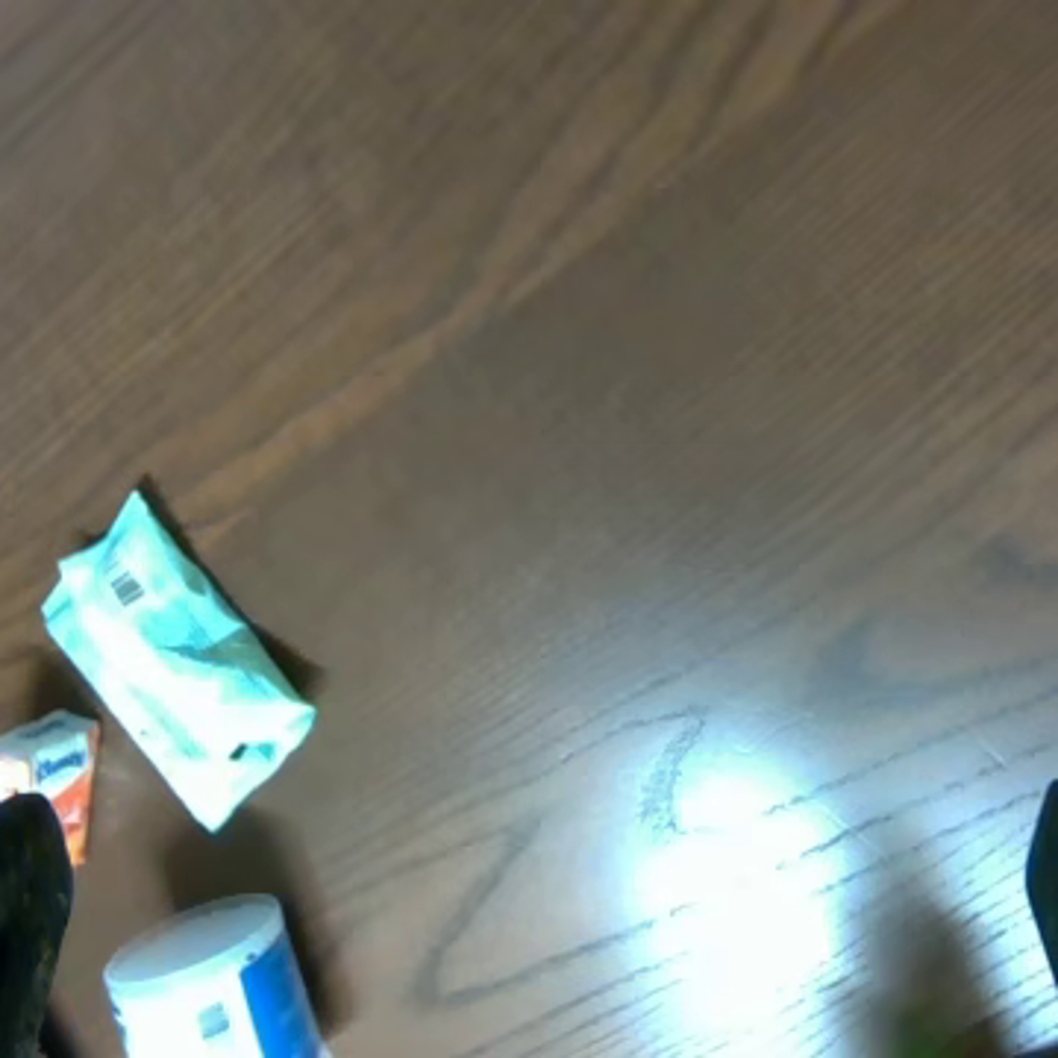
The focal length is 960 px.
how long the packet at [171, 659] in real life
Give it in centimeters.
12.8

Looking at the packet at [171, 659], how wide is it? Give it in centimeters.
7.1

Estimate depth: the packet at [171, 659]. Give it in centimeters.
41.0

